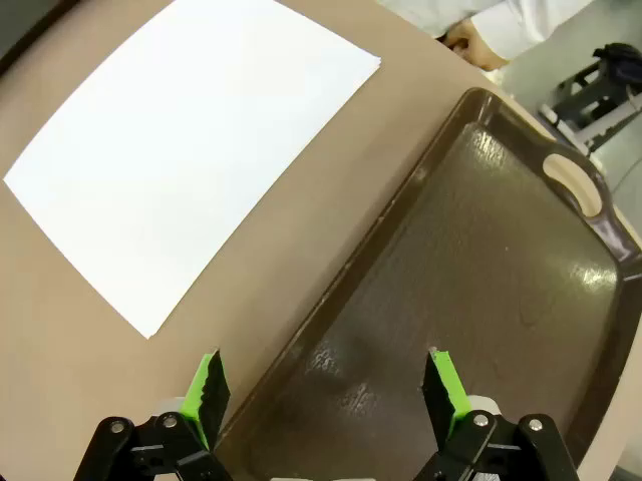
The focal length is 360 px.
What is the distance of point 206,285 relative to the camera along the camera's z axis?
244 millimetres

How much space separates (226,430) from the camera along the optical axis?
205mm

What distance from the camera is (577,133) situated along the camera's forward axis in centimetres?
149.7

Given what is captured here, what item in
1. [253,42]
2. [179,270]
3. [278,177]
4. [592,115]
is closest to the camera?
[179,270]

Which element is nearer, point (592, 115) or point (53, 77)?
point (53, 77)

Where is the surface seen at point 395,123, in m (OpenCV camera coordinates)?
(0.061, -0.106, 0.287)

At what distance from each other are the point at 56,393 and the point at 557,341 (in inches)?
16.54

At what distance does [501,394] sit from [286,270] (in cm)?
19.8

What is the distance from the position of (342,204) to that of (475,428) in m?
0.202

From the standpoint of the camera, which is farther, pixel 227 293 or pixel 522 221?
pixel 522 221

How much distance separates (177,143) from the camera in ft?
0.850

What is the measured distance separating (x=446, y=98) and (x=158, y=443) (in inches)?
13.10

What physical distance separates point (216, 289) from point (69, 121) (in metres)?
0.204

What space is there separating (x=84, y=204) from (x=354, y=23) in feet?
0.962

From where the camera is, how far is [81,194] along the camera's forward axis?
241 millimetres

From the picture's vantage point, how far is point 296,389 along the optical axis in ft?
0.766

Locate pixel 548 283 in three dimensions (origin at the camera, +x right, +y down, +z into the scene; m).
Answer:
(0.199, 0.029, 0.276)

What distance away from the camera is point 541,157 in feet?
0.956

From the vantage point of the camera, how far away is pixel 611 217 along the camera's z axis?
28.5cm

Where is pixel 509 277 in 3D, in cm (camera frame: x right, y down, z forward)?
(15.3, 2.2, 27.1)

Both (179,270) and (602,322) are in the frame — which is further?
(602,322)

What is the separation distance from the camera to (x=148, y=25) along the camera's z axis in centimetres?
27.6

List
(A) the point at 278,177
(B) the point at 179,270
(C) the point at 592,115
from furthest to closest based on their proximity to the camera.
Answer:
(C) the point at 592,115 > (A) the point at 278,177 > (B) the point at 179,270
